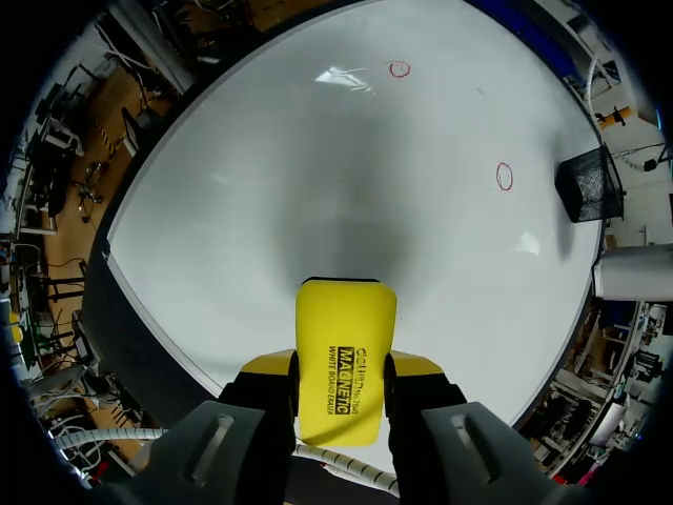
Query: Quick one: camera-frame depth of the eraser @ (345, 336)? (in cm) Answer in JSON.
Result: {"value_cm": 9.3}
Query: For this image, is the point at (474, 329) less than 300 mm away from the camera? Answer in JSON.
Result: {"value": true}
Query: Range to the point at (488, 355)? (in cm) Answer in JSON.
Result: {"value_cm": 17.5}
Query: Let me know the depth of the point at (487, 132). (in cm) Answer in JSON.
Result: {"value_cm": 17.5}
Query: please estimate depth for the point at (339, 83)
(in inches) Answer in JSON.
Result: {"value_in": 6.6}
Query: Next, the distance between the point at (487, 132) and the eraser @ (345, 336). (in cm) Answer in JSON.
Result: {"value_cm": 24.7}
